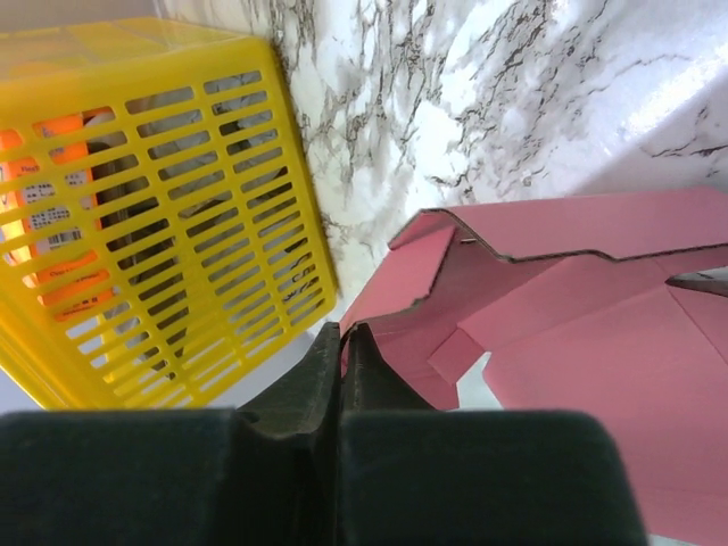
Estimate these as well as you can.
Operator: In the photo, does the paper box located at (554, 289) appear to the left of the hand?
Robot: no
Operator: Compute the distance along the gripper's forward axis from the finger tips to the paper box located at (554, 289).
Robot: roughly 1.1 in
